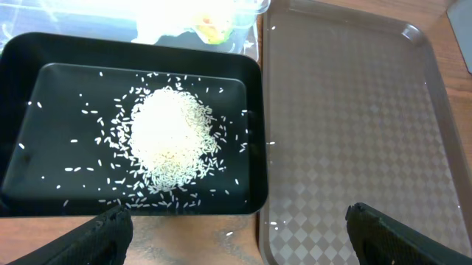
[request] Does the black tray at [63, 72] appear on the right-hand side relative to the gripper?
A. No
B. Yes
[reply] A
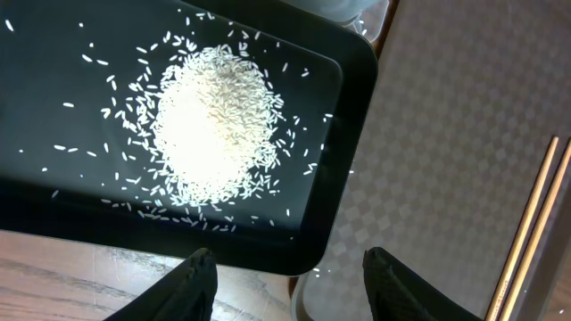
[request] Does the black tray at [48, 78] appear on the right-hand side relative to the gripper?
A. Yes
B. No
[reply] B
